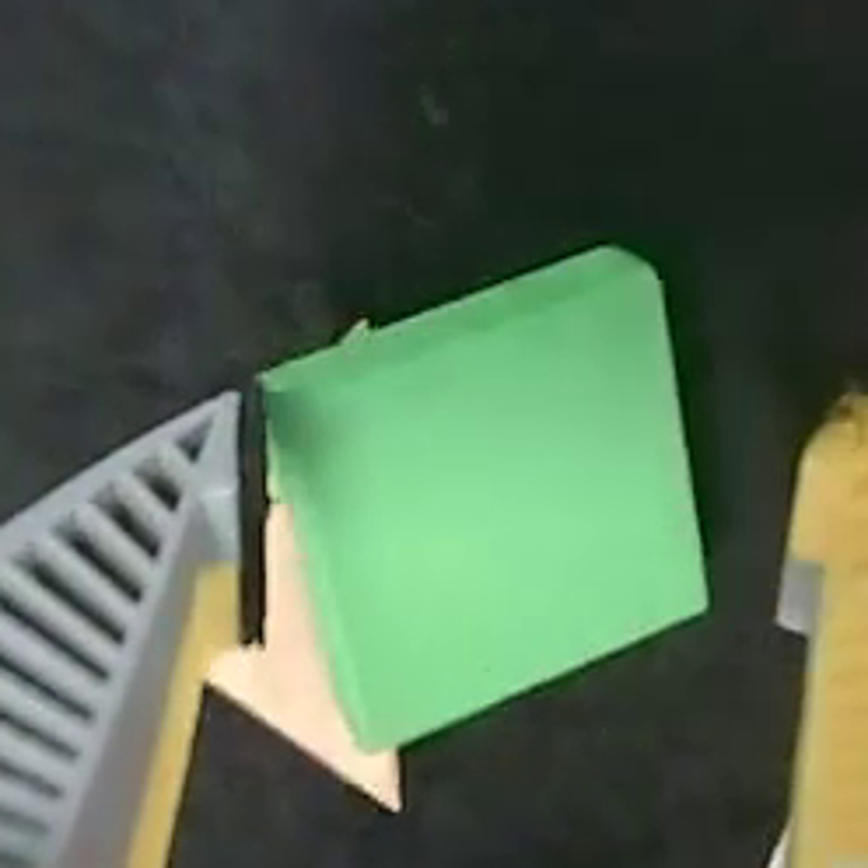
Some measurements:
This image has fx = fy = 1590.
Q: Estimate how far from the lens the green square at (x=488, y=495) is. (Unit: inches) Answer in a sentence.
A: Seen from the camera, the green square at (x=488, y=495) lies at a depth of 5.1in.
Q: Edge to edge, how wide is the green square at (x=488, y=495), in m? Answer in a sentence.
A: The span of the green square at (x=488, y=495) from edge to edge is 0.034m.
